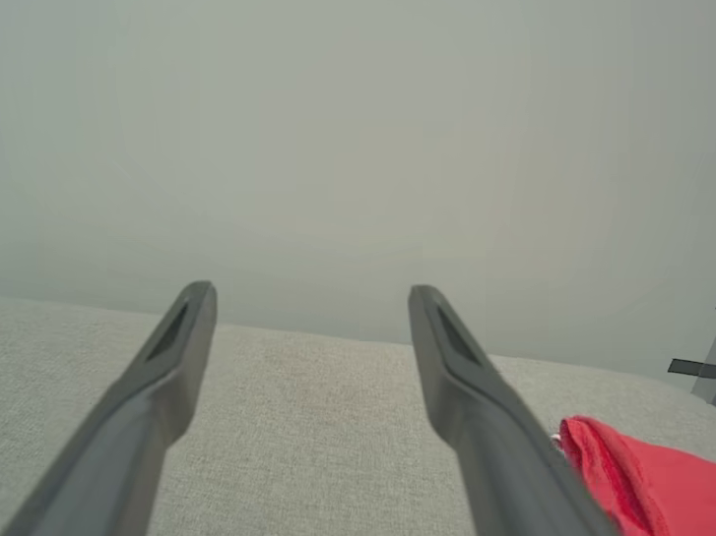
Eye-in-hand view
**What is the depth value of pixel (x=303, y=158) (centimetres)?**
Approximately 60.8 cm.

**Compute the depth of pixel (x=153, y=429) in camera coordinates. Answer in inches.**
Somewhere near 3.0 in.

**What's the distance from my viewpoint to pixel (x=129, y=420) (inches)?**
It's 2.9 in away.

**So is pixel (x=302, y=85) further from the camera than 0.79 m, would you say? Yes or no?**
No

